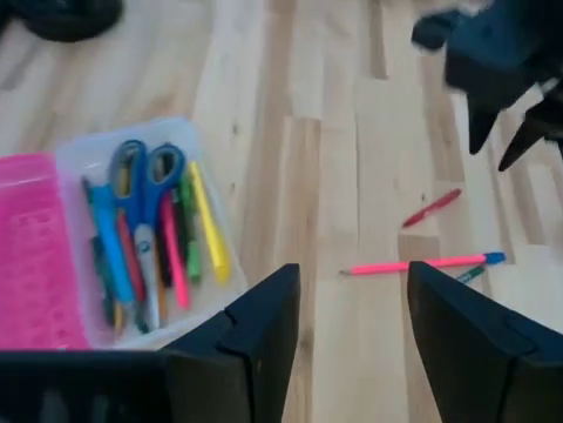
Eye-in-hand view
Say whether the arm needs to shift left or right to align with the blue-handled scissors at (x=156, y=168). left
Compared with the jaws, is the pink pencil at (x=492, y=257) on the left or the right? right
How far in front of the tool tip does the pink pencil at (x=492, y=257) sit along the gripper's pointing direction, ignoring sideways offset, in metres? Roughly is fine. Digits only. 0.28
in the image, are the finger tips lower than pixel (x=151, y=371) no
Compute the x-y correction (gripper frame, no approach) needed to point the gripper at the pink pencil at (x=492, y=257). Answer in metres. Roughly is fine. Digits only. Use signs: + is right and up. [0.17, -0.13]
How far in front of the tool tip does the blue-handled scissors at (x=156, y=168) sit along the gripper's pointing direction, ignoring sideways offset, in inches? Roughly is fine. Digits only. 11
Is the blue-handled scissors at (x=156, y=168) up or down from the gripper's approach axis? down
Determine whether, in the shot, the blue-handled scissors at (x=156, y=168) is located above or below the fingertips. above
